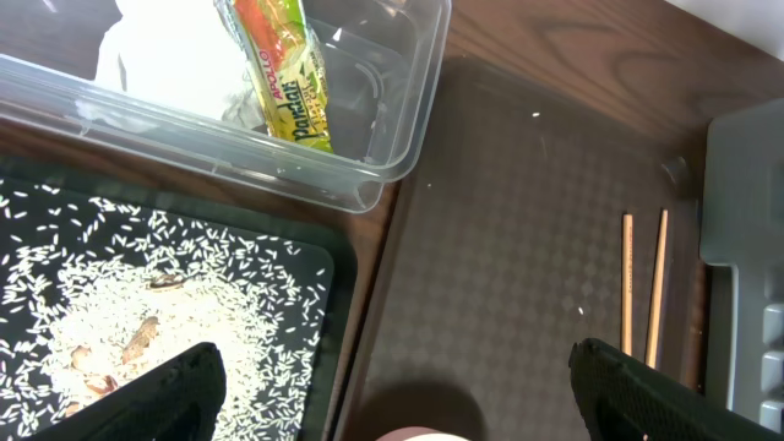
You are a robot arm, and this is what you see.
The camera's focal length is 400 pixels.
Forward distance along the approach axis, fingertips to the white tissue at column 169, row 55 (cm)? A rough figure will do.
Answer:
around 22 centimetres
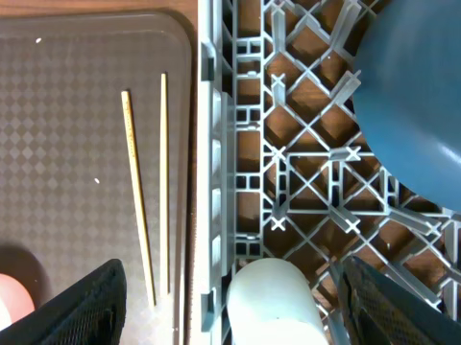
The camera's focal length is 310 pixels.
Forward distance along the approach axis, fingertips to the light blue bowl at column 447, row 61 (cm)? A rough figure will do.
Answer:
around 14 centimetres
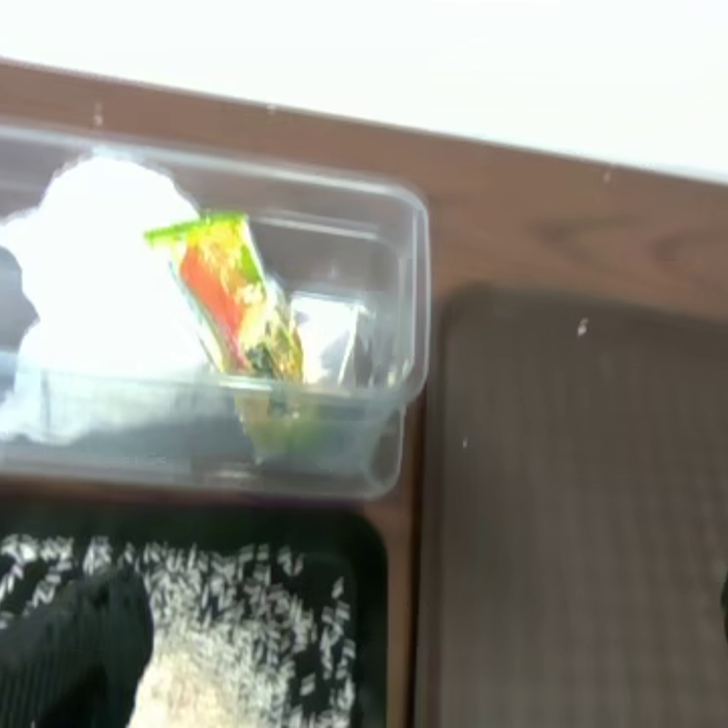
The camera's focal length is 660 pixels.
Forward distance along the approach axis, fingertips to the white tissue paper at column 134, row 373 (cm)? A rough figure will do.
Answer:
around 17 centimetres
